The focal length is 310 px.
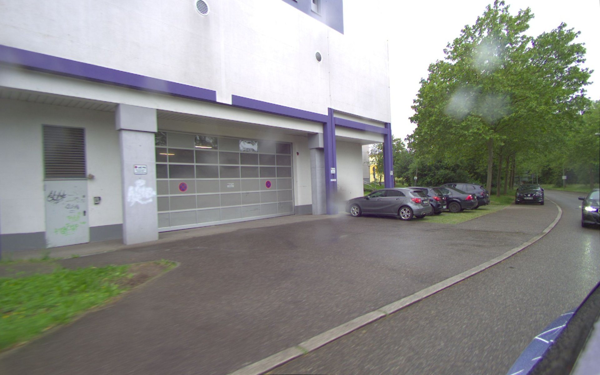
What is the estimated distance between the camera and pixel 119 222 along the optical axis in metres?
11.4

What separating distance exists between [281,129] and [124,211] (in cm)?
877

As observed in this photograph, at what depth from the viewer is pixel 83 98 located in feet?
30.6

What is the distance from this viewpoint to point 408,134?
27.9m

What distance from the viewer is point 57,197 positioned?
10181 millimetres

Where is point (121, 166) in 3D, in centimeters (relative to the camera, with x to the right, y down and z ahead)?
(-572, -56, 1017)

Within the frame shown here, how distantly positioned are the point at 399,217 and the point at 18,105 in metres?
15.4

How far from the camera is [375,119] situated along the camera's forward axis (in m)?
21.3

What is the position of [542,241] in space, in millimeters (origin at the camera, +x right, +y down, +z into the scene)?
(6797, 1540, 8573)

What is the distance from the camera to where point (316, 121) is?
16830mm

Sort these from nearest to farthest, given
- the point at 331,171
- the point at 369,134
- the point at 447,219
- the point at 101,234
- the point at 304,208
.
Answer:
1. the point at 101,234
2. the point at 447,219
3. the point at 331,171
4. the point at 304,208
5. the point at 369,134

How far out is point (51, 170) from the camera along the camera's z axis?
10168 millimetres

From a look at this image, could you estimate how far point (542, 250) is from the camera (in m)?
7.52

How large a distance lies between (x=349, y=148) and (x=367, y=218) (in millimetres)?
8623

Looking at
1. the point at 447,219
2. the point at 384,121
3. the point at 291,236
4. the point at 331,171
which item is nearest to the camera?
the point at 291,236

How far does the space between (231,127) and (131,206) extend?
636 centimetres

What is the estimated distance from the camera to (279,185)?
58.3 ft

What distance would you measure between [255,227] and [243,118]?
4.54m

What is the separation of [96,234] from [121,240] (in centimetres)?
103

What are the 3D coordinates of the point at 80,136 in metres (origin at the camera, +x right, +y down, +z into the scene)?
(-7.47, -1.57, 10.75)

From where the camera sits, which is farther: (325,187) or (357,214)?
(325,187)

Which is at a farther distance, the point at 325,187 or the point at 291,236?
the point at 325,187
